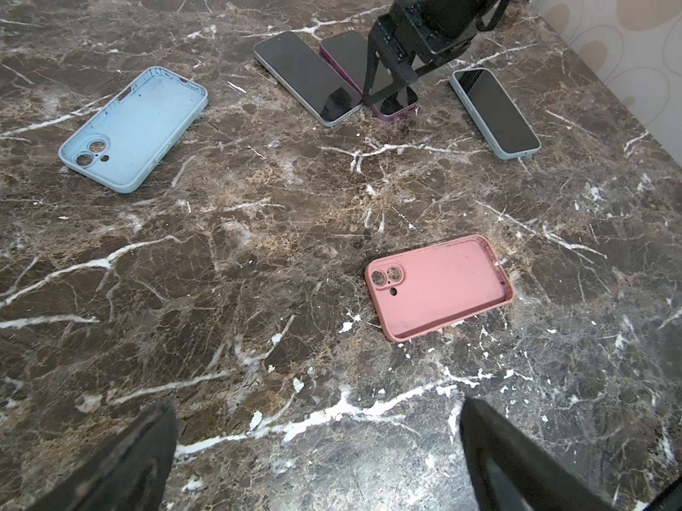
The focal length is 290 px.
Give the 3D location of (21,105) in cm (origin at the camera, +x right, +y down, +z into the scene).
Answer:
(-32.2, -14.1, 26.3)

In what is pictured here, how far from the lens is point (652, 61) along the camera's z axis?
542 millimetres

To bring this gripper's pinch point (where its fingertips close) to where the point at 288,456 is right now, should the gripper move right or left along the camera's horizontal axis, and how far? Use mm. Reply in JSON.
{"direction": "left", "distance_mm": 32}

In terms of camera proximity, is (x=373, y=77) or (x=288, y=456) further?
(x=373, y=77)

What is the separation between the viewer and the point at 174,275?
0.238m

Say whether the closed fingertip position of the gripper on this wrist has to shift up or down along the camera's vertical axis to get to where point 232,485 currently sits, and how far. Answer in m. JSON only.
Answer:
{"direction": "down", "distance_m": 0.101}

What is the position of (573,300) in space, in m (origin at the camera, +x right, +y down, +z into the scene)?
(0.253, 0.046, 0.335)

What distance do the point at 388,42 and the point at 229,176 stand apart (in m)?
0.210

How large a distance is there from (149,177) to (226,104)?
0.399 ft

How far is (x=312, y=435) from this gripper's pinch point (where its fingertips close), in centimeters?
15.1

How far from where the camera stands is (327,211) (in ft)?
0.991

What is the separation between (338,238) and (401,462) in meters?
0.187

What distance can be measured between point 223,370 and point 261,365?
1.15 inches

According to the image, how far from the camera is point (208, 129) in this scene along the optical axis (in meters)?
0.306

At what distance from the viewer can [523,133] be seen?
41.6 centimetres

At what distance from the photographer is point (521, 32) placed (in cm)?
55.2

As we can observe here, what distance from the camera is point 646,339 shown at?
1.110 feet

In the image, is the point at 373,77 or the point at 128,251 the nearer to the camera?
the point at 128,251

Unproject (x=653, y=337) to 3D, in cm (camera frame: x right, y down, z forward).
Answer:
(34.0, 8.4, 34.2)

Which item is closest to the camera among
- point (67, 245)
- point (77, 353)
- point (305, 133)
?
point (77, 353)

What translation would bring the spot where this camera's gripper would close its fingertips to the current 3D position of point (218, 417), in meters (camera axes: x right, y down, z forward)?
(-0.084, 0.063, 0.115)

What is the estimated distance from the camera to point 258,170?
0.301 metres

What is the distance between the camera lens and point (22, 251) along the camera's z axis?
21.6 centimetres

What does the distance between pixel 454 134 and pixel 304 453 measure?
0.387m

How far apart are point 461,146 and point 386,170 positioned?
122 millimetres

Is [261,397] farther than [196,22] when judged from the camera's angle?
No

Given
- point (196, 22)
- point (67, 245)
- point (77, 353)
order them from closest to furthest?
point (77, 353)
point (67, 245)
point (196, 22)
